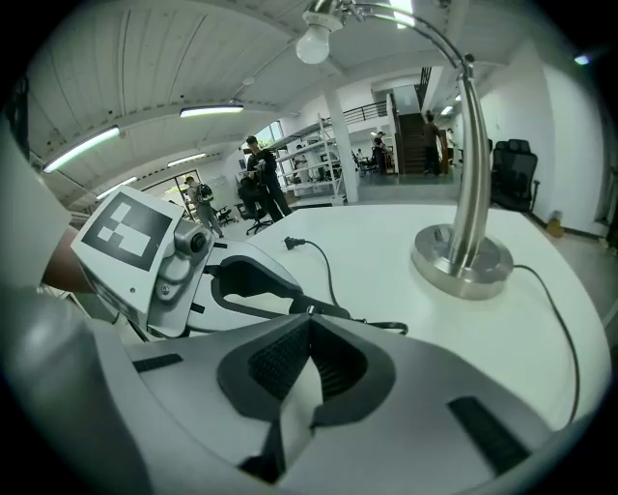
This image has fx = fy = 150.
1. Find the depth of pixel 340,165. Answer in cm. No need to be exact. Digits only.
307
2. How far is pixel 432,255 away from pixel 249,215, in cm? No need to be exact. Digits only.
303
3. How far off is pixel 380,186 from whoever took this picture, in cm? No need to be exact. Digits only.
302
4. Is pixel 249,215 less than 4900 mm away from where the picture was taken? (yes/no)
yes
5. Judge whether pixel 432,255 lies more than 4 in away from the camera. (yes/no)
yes
